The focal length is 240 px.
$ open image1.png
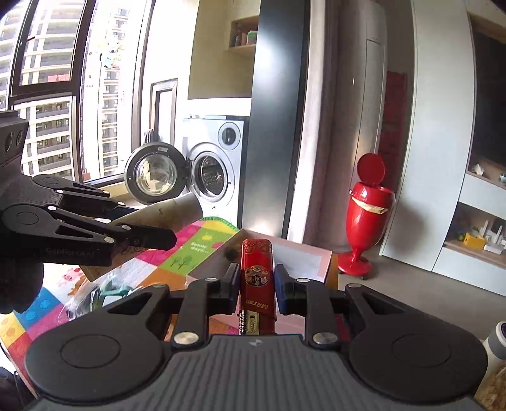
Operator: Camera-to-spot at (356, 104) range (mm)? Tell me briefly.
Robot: Looks like 1213 millimetres.
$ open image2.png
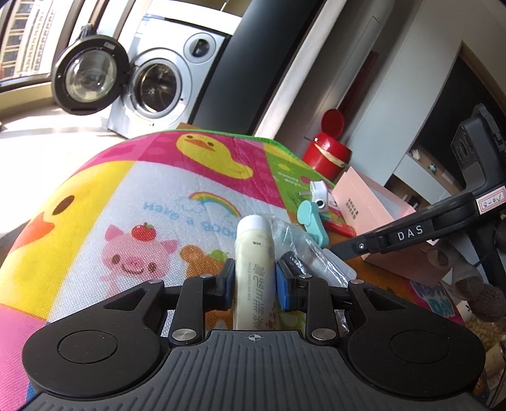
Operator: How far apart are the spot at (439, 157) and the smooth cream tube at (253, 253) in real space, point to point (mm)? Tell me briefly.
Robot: roughly 2168 millimetres
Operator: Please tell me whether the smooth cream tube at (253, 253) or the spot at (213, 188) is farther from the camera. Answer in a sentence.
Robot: The farther one is the spot at (213, 188).
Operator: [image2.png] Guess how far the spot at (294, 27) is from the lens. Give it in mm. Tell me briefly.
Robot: Approximately 937 millimetres.
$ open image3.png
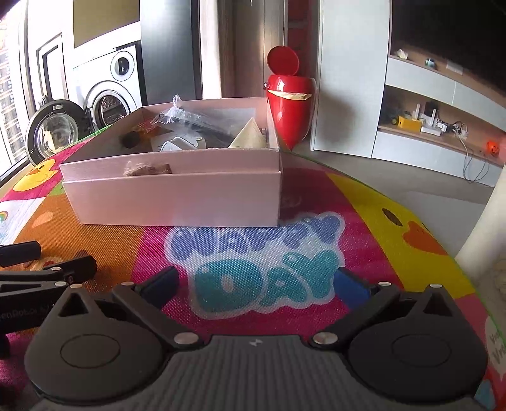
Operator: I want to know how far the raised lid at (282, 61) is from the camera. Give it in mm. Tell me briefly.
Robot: 1103 millimetres, roughly.
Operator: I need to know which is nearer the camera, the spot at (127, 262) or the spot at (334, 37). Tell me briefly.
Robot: The spot at (127, 262), by the look of it.
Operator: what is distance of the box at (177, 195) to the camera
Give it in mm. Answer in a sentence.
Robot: It's 172 millimetres away.
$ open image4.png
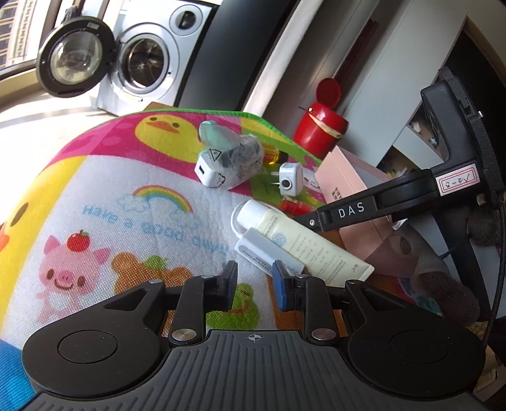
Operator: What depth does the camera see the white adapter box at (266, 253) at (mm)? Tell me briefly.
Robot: About 174 millimetres.
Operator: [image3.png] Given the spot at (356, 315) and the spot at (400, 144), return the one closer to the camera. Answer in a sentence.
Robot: The spot at (356, 315) is closer.
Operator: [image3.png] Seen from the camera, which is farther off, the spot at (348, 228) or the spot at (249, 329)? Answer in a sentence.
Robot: It would be the spot at (348, 228).
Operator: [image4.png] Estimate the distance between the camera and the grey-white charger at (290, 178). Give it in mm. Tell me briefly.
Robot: About 280 millimetres from the camera.
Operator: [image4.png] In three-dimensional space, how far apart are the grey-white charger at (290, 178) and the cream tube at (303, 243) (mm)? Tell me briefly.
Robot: Looks like 123 millimetres.
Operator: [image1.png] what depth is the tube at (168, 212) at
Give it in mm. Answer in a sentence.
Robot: That's 194 millimetres.
